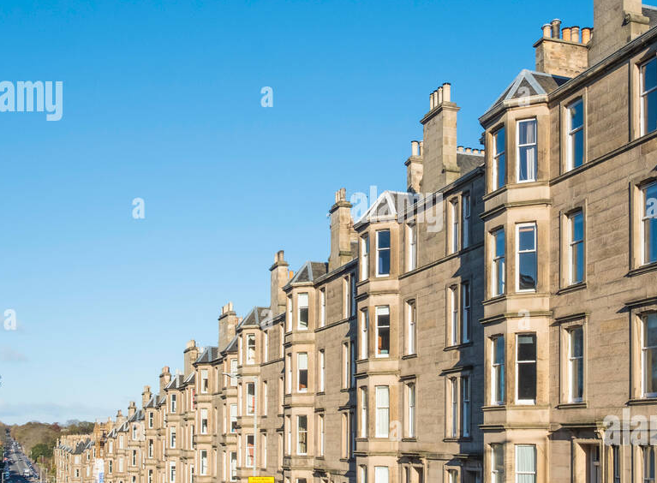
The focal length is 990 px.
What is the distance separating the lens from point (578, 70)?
3508 centimetres

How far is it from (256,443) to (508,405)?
38.3 metres

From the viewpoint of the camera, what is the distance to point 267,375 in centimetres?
6555

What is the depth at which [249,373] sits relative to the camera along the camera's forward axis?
68587 millimetres

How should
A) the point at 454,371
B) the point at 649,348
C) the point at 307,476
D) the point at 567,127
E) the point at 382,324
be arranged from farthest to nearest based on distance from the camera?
the point at 307,476 > the point at 382,324 > the point at 454,371 > the point at 567,127 > the point at 649,348

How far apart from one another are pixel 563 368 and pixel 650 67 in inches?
366

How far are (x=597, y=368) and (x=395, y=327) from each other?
17.2m

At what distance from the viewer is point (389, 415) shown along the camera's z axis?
4423 centimetres

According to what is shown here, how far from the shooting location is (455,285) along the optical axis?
128ft

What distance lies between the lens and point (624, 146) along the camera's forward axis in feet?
89.2

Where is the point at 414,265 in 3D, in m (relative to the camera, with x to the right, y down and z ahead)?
(3.78, 1.04, 43.65)

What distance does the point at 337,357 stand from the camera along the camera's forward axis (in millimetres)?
53171

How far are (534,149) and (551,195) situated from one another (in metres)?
1.69

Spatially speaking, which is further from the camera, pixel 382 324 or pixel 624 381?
pixel 382 324

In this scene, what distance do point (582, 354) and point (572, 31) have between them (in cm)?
1265

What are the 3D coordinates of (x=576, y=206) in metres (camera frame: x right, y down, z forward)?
(7.49, -1.05, 29.58)

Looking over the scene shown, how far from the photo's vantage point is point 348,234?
2217 inches

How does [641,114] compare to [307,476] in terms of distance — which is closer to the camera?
[641,114]

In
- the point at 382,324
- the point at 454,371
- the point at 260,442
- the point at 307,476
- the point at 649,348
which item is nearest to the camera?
the point at 649,348

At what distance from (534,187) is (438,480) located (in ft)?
46.3

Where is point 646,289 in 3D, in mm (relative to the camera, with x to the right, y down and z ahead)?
(8413, 1282, 25834)

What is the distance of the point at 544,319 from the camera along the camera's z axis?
30439mm

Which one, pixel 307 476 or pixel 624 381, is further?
pixel 307 476
